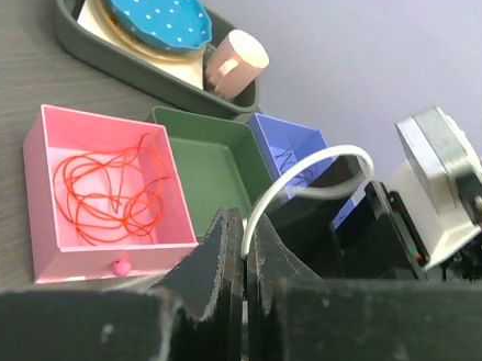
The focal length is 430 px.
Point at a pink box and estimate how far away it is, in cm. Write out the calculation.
Position in the image: (62, 132)
Edges: (28, 195), (179, 182)
Span in the image = sqrt((179 - 28)**2 + (195 - 182)**2) = 152 px
Real span ~ 15.9 cm
Depth = focal length * real span / span in the image = 430 * 15.9 / 152 = 45.0 cm
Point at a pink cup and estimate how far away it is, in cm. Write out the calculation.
Position in the image: (241, 57)
Edges: (216, 49), (251, 81)
Span in the image = sqrt((251 - 216)**2 + (81 - 49)**2) = 47 px
Real span ~ 7.7 cm
Depth = focal length * real span / span in the image = 430 * 7.7 / 47 = 70.4 cm
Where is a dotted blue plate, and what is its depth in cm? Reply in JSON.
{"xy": [147, 0], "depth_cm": 69.8}
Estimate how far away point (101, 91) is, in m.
0.61
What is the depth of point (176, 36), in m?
0.69
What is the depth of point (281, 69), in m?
0.88
